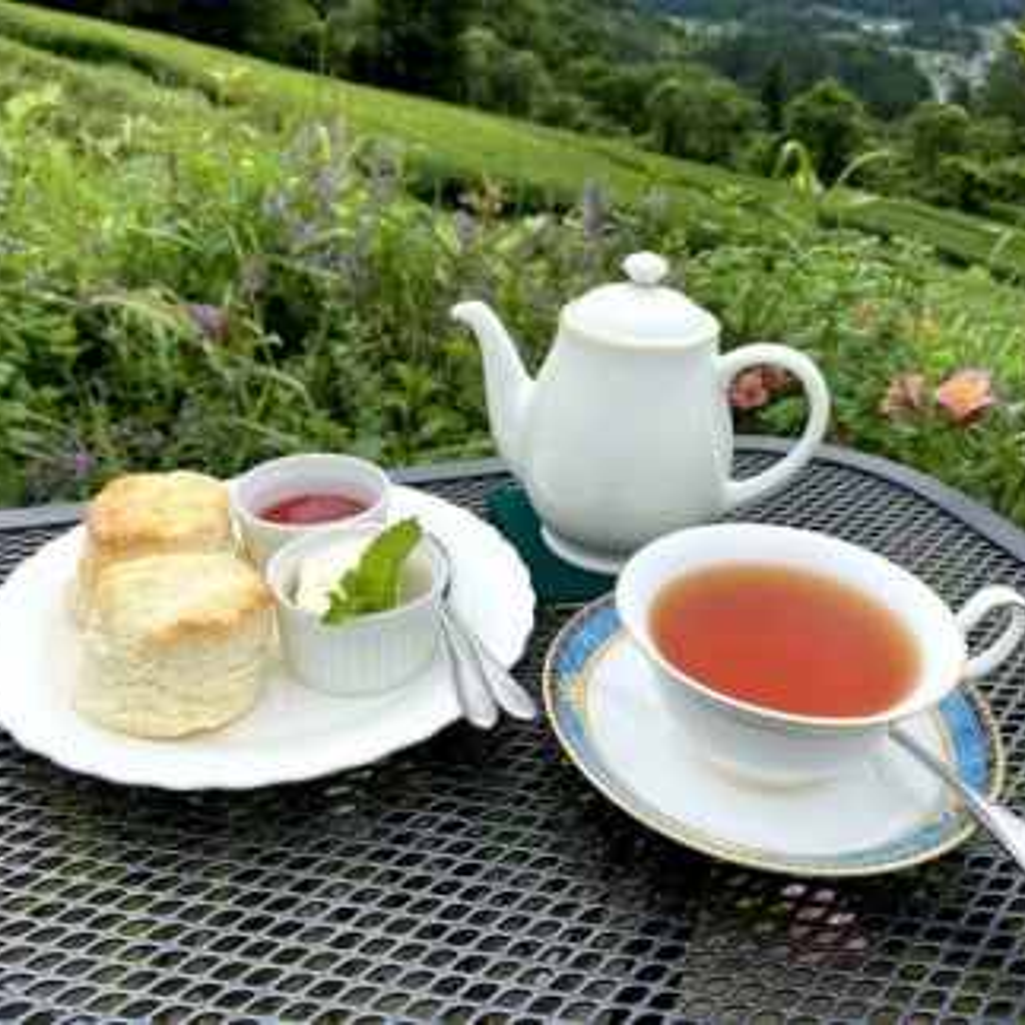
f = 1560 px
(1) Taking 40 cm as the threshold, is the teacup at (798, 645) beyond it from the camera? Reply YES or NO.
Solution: YES
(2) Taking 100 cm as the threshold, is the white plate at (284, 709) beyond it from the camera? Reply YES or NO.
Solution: NO
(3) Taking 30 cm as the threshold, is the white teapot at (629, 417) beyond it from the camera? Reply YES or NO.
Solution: YES
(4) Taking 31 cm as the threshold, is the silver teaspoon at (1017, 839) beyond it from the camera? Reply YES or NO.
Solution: YES
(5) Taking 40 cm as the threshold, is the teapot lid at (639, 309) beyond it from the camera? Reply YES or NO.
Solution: YES
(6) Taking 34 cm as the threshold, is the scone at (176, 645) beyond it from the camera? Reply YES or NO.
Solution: YES
